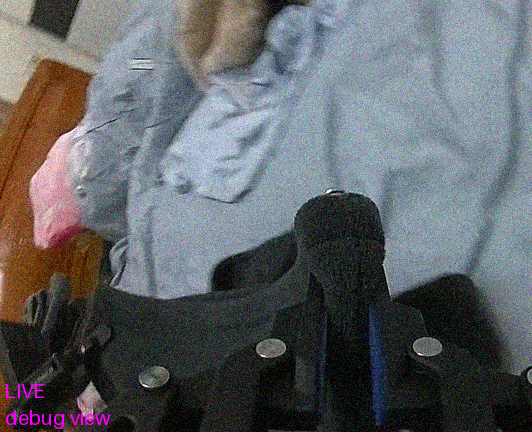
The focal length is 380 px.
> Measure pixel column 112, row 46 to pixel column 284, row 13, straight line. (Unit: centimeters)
59.5 cm.
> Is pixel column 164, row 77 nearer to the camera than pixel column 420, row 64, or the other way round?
Pixel column 420, row 64.
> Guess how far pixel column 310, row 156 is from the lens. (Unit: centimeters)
31.2 cm.
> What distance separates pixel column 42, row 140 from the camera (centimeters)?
150.0 cm.
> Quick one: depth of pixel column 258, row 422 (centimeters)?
6.6 cm.
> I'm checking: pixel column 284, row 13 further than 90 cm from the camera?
No.
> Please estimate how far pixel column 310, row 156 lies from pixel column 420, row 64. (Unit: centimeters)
12.2 cm.
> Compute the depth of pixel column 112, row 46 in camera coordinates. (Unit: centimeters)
78.0 cm.
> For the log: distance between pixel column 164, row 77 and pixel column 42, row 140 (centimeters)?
126.8 cm.
